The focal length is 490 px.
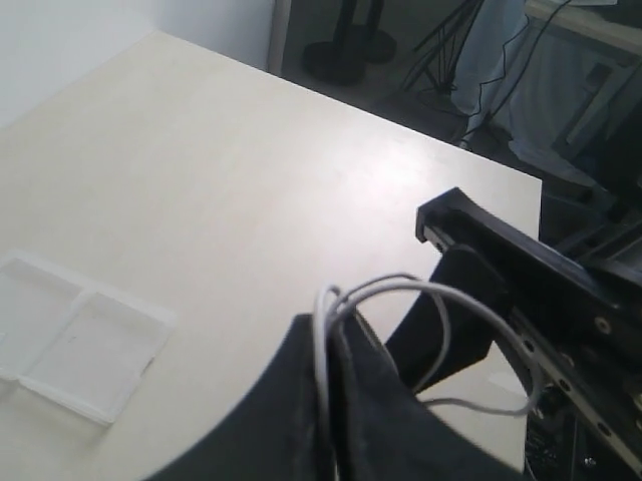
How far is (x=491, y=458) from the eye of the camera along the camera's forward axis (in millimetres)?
62

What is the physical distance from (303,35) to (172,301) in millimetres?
2304

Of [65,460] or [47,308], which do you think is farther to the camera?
[47,308]

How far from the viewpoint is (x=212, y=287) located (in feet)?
1.77

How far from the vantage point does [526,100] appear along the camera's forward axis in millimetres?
2111

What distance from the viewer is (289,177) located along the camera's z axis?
0.68 meters

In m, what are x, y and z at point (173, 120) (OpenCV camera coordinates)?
(-0.212, -0.141, 0.720)

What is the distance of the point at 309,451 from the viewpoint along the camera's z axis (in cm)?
6.5

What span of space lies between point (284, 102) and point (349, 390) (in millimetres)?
757

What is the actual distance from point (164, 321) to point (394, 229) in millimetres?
311

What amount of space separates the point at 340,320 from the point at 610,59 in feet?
5.53

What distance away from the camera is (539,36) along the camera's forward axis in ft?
4.76

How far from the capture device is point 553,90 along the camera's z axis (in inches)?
79.33

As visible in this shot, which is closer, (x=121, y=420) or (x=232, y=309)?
(x=121, y=420)

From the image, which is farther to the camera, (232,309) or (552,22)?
(552,22)

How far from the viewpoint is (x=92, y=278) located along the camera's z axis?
51.9 cm

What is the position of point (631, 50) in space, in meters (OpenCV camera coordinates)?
(0.834, -0.447, 1.331)
